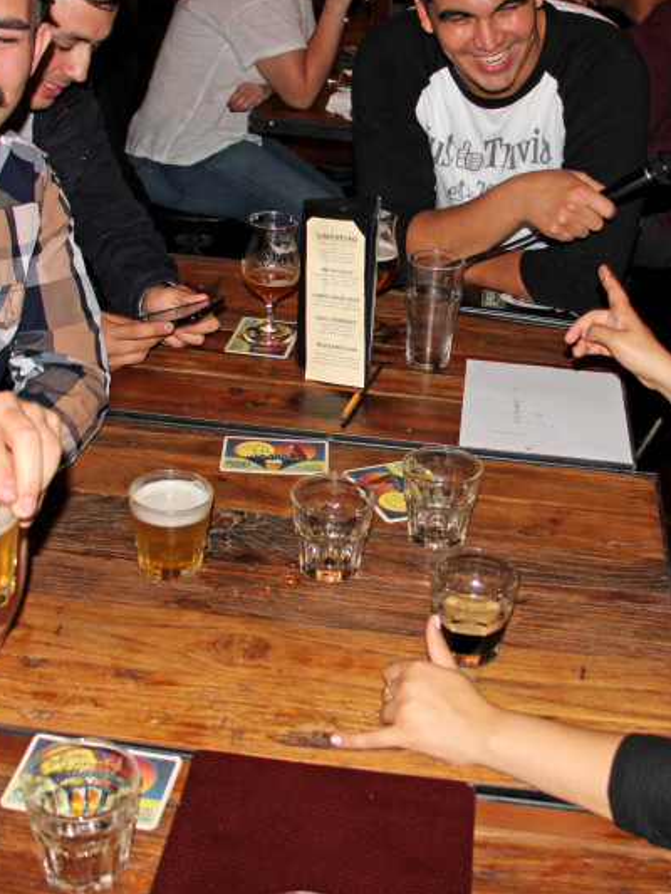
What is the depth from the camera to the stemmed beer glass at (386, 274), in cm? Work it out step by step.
Edge pixels: (386, 210), (383, 341)
Actual size across the view: about 25.8 cm
Size in the image = sqrt((386 - 383)^2 + (341 - 210)^2) = 131 px
Focal length: about 1110 px
Distance = focal length * actual size / size in the image = 1110 * 25.8 / 131 = 218.6 cm
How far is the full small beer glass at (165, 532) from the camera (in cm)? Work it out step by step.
Edge pixels: (168, 469), (168, 580)
Actual size across the view: about 14.5 cm
Size in the image = 580 - 469 = 111 px
Distance = focal length * actual size / size in the image = 1110 * 14.5 / 111 = 145.0 cm
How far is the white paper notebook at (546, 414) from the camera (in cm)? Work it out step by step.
Edge pixels: (461, 405), (628, 422)
Actual size across the view: about 29.3 cm
Size in the image = sqrt((628 - 461)^2 + (422 - 405)^2) = 168 px
Distance = focal length * actual size / size in the image = 1110 * 29.3 / 168 = 193.6 cm
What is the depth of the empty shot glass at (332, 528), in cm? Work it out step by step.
Edge pixels: (331, 474), (331, 581)
Actual size across the view: about 14.4 cm
Size in the image = 581 - 474 = 107 px
Distance = focal length * actual size / size in the image = 1110 * 14.4 / 107 = 149.4 cm
